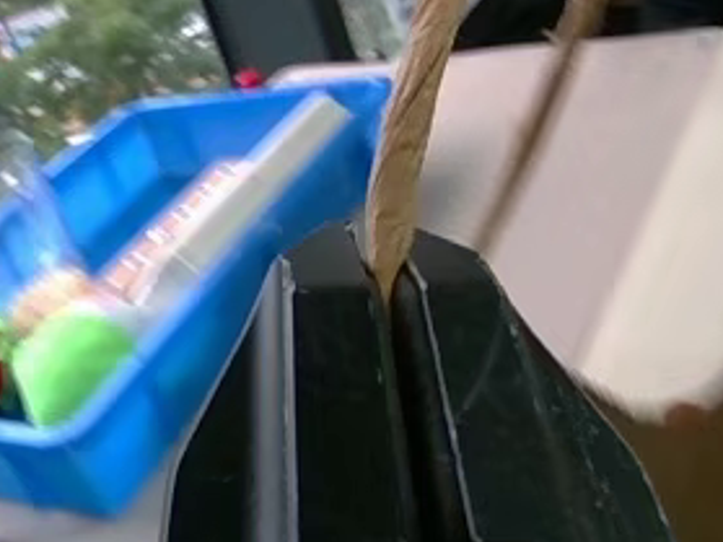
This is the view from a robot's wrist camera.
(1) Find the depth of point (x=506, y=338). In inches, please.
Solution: 2.9
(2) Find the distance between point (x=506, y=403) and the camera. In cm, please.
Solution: 6.9
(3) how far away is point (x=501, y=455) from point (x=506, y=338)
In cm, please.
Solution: 1.1
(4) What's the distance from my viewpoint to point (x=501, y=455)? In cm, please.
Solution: 6.6
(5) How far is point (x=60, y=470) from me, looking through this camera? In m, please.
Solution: 0.438
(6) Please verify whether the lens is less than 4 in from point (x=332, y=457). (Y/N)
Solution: Y
